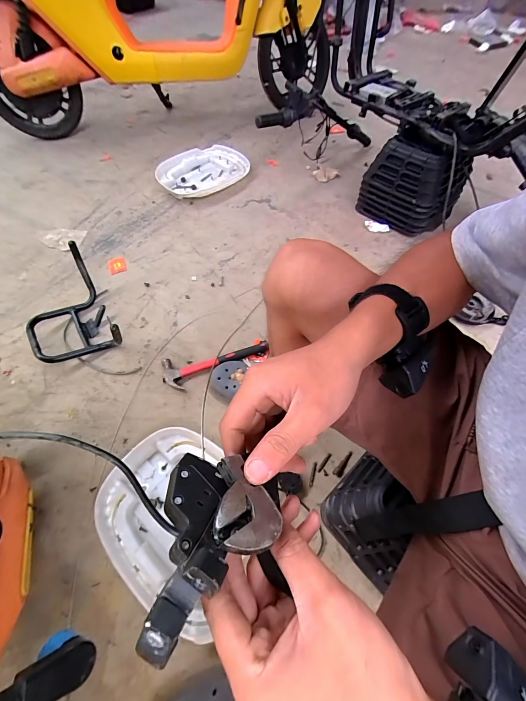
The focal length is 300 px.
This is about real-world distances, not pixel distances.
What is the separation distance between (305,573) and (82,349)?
2.646 feet

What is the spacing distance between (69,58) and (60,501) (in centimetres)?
152.4

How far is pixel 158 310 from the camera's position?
2.937 feet

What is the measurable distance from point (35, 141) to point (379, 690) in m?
1.951

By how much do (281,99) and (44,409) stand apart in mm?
1538

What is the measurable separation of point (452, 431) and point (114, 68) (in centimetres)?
170.1

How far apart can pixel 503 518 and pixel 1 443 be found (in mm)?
910

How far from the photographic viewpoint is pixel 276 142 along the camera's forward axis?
142.3 cm

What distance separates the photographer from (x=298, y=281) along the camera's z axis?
1.108ft

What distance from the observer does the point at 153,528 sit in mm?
609

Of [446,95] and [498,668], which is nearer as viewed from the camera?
[498,668]

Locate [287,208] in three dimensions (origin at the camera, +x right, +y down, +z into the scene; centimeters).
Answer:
(9.1, -53.8, 115.3)

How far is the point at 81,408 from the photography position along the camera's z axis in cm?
74.2

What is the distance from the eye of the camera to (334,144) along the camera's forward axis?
139.0cm

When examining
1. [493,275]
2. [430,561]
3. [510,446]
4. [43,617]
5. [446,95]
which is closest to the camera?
[510,446]

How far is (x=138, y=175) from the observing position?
1.258 meters

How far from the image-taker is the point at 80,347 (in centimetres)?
81.4

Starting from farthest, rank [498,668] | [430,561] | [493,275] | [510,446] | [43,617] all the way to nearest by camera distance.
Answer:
[43,617]
[430,561]
[493,275]
[510,446]
[498,668]

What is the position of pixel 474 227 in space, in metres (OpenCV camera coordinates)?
(0.209, -0.121, 0.300)

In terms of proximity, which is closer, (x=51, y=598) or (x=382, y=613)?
(x=382, y=613)

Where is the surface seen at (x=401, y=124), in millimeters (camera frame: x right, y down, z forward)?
(411, -671, 904)

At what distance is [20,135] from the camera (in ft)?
4.483

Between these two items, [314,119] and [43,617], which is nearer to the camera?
[43,617]
